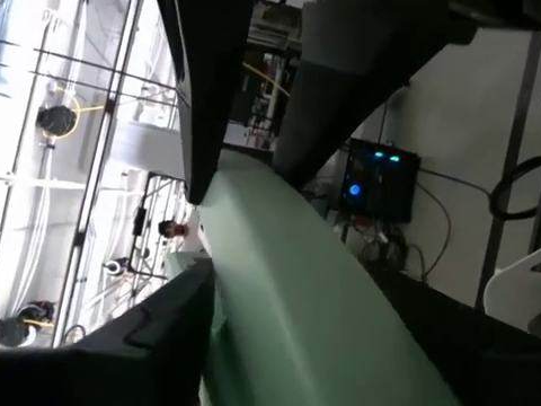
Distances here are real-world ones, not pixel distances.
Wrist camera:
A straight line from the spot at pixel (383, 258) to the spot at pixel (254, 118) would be 1.44 meters long.
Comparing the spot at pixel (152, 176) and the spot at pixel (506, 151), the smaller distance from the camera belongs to the spot at pixel (506, 151).
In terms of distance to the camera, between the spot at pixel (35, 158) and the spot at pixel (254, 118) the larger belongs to the spot at pixel (35, 158).
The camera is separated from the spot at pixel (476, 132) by 1.96 meters.
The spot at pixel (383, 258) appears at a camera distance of 2.59 meters.
